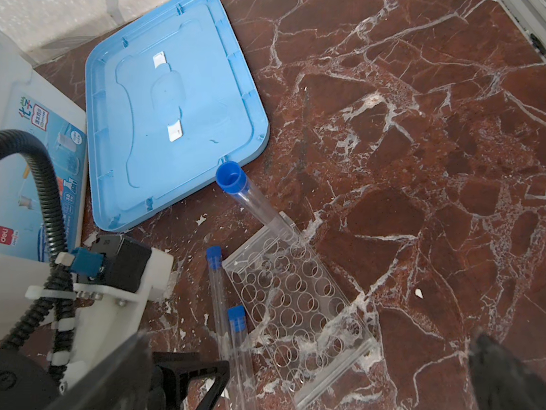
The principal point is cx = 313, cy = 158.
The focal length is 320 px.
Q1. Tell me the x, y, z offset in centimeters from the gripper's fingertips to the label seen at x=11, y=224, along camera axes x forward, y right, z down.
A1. 22.7, -29.5, 0.4

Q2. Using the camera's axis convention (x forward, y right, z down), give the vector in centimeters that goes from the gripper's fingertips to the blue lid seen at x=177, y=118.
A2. 34.0, -17.3, -11.2

